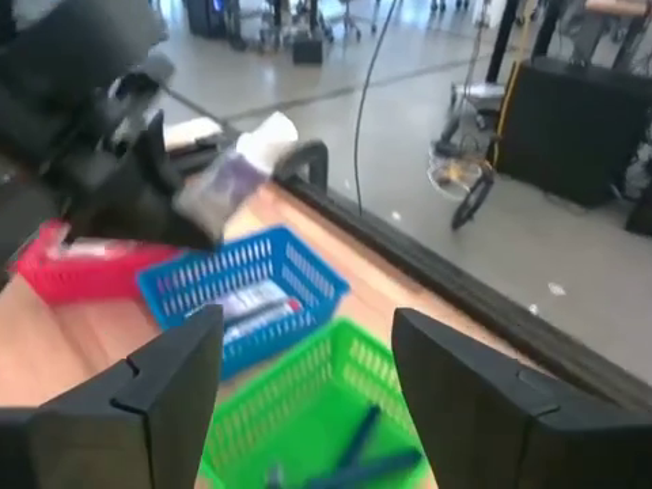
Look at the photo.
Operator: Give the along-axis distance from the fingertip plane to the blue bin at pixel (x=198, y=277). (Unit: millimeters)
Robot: about 277 millimeters
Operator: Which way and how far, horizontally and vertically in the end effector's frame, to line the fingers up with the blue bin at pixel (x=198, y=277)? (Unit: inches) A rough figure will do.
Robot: 3 inches left, 4 inches down
